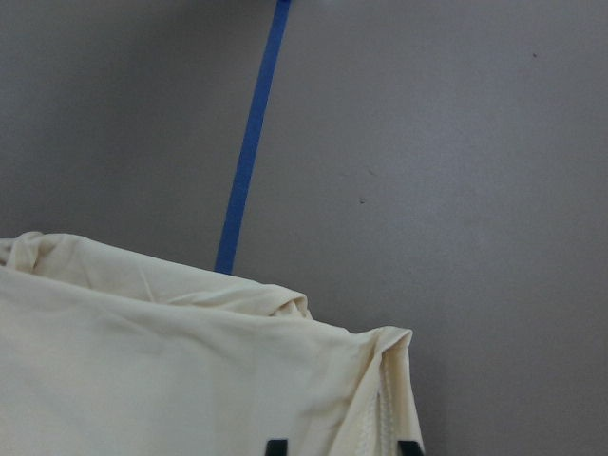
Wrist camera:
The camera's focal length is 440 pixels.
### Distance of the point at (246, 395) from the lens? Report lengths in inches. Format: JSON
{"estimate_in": 8.7}

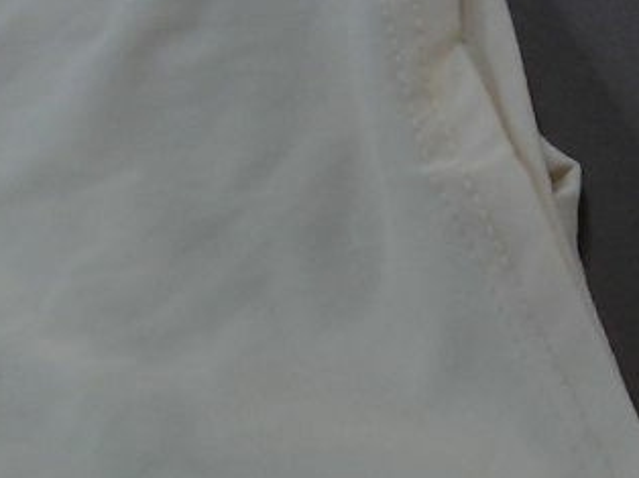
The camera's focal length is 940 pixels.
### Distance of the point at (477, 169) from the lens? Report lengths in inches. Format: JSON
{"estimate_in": 8.2}

